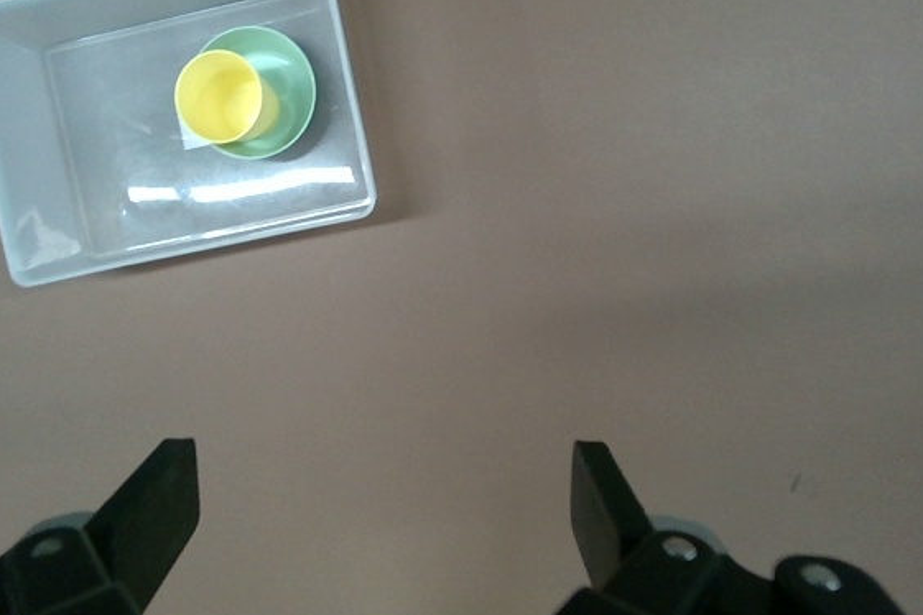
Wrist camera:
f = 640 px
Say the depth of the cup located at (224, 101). 0.574 m
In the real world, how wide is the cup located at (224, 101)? 0.086 m
